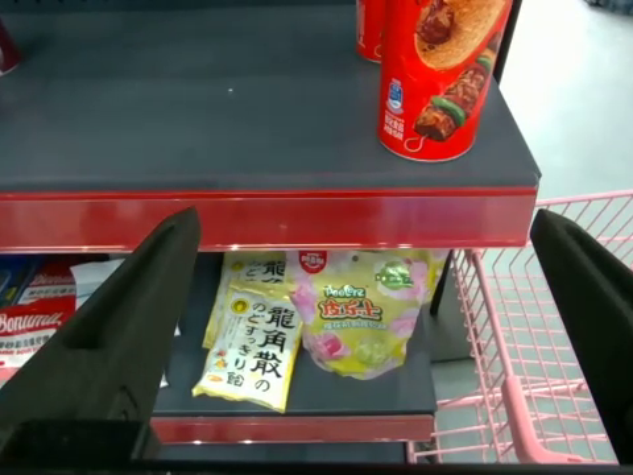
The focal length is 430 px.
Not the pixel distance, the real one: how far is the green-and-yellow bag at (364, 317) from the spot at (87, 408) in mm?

~488mm

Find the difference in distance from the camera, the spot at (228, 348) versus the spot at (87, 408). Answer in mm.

~556mm

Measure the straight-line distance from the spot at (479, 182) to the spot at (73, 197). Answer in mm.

~260mm

